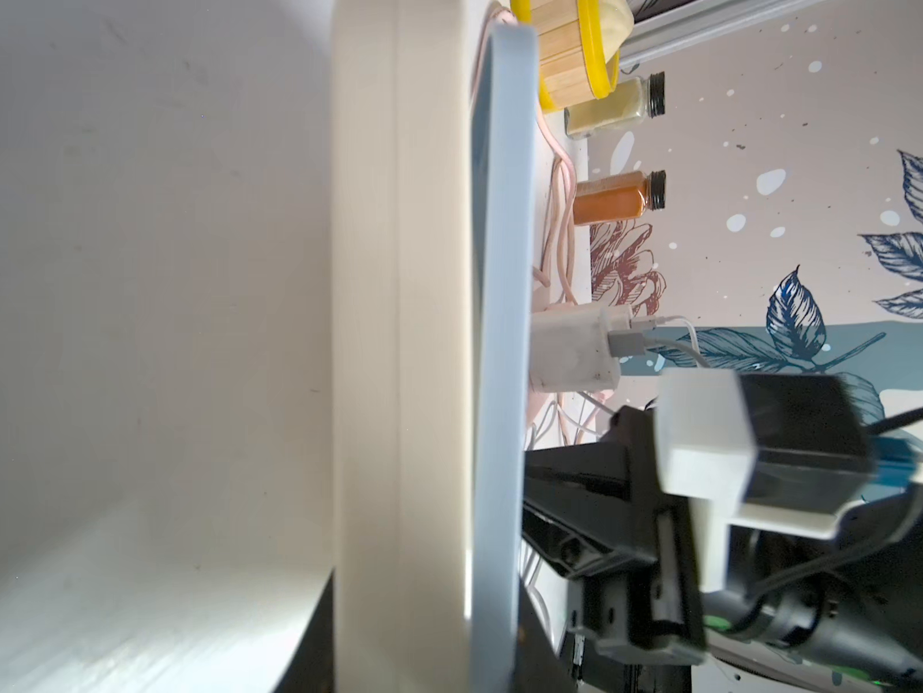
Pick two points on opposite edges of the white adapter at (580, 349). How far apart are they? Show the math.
Real span ≈ 5.5 cm
Edge pixels: (580, 305), (580, 390)
Span in pixels = 390 - 305 = 85 px
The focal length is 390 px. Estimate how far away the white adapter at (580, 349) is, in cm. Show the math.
Distance = focal length × real span / span in pixels = 390 × 5.5 / 85 = 25.2 cm
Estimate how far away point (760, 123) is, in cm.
55.6
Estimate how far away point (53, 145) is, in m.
0.086
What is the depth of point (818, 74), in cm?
51.5
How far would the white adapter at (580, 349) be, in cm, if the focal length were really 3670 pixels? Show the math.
Distance = focal length × real span / span in pixels = 3670 × 5.5 / 85 = 237.5 cm
